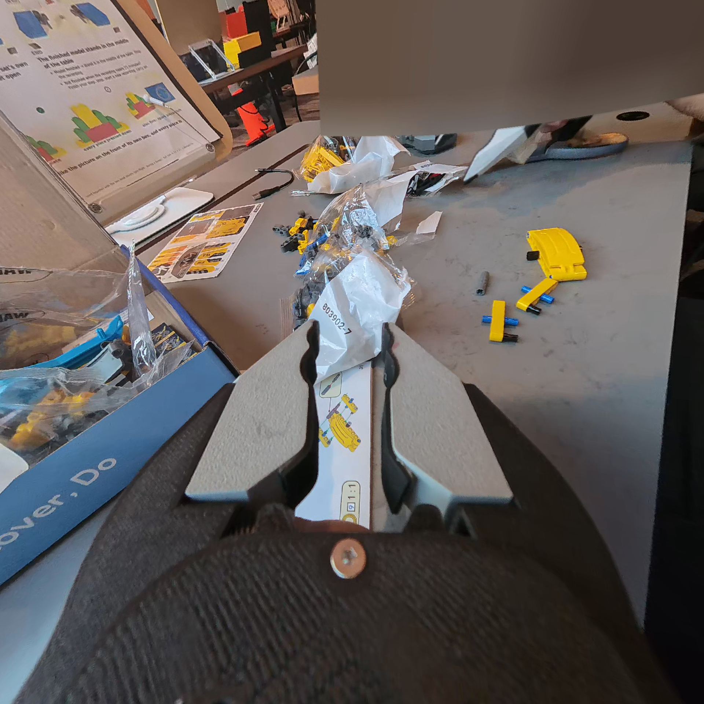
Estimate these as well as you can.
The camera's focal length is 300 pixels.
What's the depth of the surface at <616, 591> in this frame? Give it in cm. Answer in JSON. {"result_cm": 4.9}
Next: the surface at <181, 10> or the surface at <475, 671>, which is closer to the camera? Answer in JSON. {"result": "surface at <475, 671>"}
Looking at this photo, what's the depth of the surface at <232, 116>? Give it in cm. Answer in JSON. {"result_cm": 388.9}
